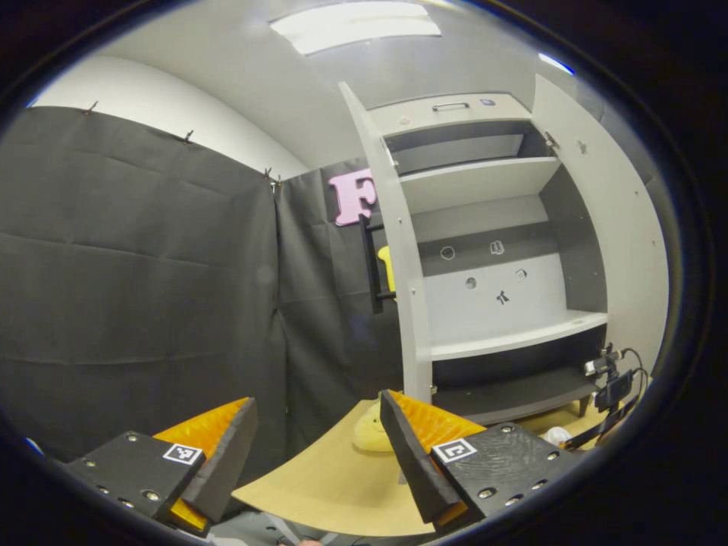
point <468, 287> depth (from camera) - 733 mm
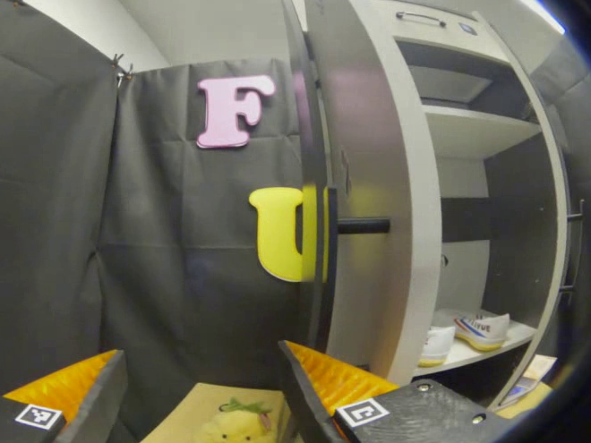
point <137, 167> depth (from camera) - 984 mm
